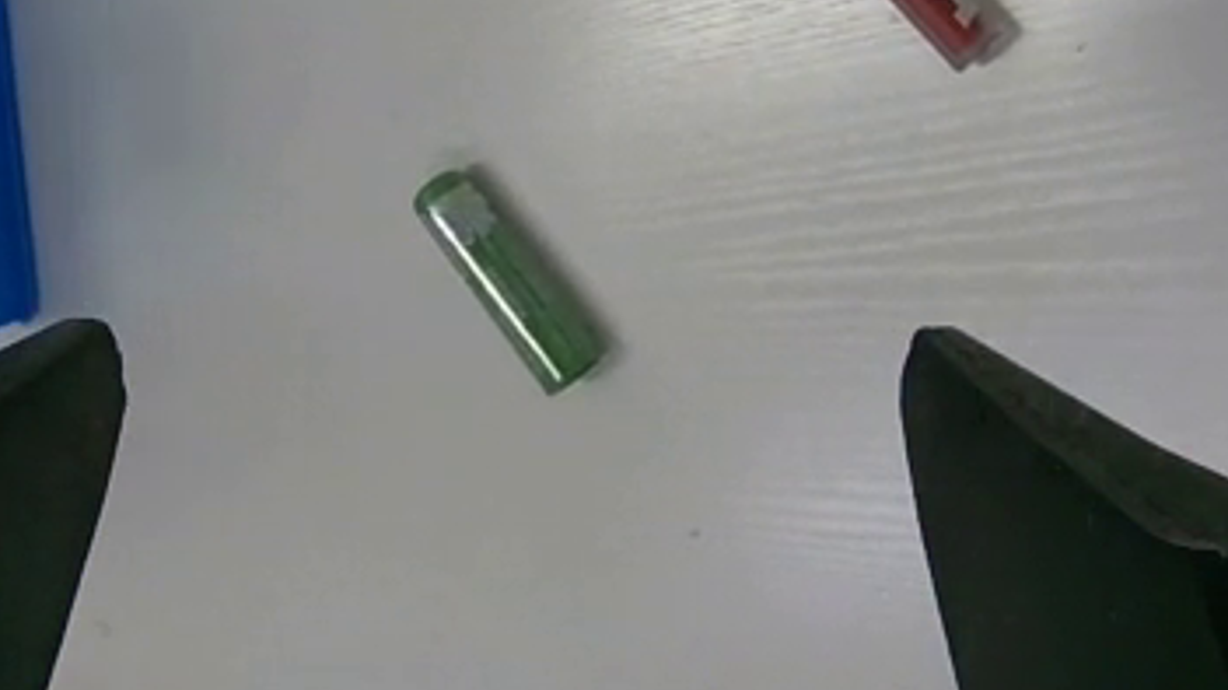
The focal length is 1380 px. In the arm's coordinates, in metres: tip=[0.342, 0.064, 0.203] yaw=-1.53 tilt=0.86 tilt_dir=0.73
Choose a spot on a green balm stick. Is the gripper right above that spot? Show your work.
Green balm stick: at (533, 306)
Spot straight below the gripper: (1054, 97)
Error right in the image ≈ -0.131 m
Error up in the image ≈ -0.070 m
Image right, in the arm's axes = (cos(yaw), sin(yaw)) = (cos(-1.53), sin(-1.53)) = (0.041, -0.999)
Image up, in the arm's axes = (-sin(yaw), cos(yaw)) = (0.999, 0.041)
Move = error right · image right + error up · image up = -0.131 · (0.041, -0.999) + (-0.070) · (0.999, 0.041) = (-0.075, 0.128) m
Goal = tip + move = (0.342, 0.064) + (-0.075, 0.128) = (0.267, 0.192) m
Length of the move = √((-0.075)² + 0.128²) = 0.148 m
Lined up (within 0.02 m)? 0.148 ≥ 0.02, so no
